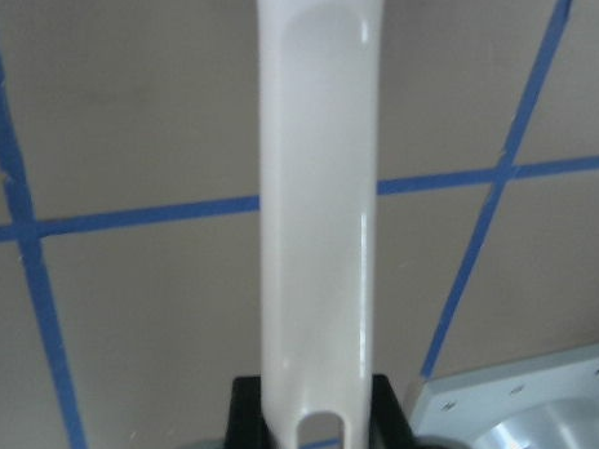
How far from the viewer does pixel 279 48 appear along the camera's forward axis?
0.375ft

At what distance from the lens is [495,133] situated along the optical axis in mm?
310

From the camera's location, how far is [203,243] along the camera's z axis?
0.297m

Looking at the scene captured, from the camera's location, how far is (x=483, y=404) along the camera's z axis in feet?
1.570

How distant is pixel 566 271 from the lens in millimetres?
416

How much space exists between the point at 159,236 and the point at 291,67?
0.614 feet

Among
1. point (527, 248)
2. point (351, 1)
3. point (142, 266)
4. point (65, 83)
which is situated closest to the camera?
point (351, 1)

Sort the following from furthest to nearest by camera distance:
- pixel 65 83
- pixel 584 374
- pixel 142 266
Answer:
pixel 584 374 > pixel 142 266 > pixel 65 83

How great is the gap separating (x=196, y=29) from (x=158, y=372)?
21.3 cm

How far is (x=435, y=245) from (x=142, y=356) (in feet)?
0.595

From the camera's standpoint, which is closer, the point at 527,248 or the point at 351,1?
the point at 351,1

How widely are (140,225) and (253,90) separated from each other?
8.5 centimetres

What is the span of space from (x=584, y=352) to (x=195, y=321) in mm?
323

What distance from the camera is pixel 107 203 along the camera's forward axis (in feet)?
0.867

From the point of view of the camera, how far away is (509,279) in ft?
1.315

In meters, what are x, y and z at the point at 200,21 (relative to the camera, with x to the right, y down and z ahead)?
(-0.038, -0.078, 0.222)

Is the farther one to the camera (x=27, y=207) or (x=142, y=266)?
(x=142, y=266)

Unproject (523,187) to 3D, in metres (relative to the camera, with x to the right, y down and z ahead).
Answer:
(0.127, -0.021, 0.346)

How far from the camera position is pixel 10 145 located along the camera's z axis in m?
0.231

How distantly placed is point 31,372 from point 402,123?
0.772ft

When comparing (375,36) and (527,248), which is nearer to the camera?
(375,36)

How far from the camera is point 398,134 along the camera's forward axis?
0.954ft

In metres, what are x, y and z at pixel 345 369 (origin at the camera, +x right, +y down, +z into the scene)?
(0.010, 0.031, 0.132)
